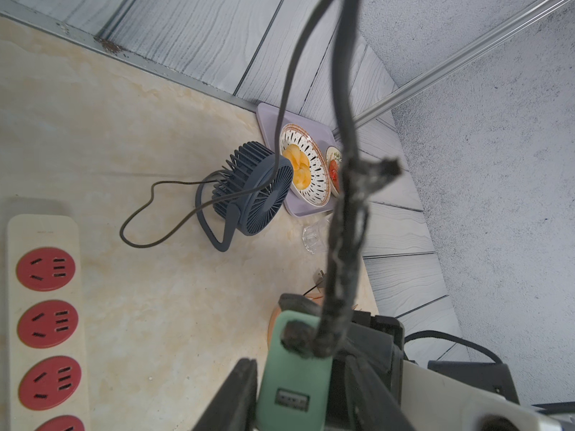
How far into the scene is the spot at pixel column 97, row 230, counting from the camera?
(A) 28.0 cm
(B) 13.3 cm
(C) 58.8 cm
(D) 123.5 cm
A
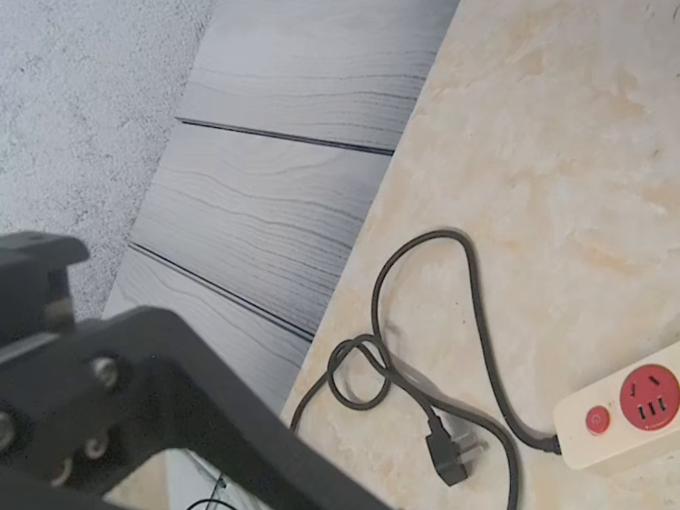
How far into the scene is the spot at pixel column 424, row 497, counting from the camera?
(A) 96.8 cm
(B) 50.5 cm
B
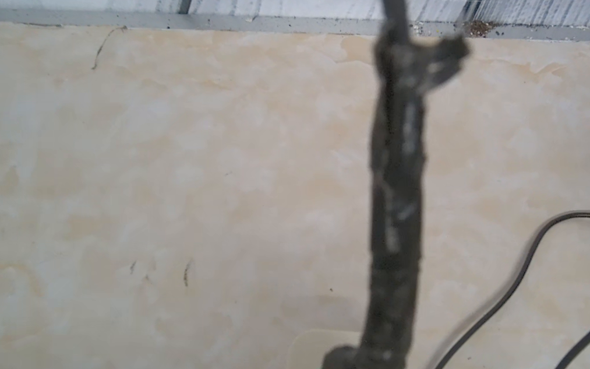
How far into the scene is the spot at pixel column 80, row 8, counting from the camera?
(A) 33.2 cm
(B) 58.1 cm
A
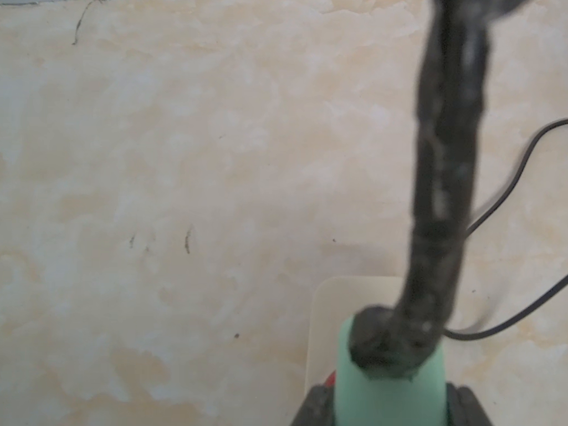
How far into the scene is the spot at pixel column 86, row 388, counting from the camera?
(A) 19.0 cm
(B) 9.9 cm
A
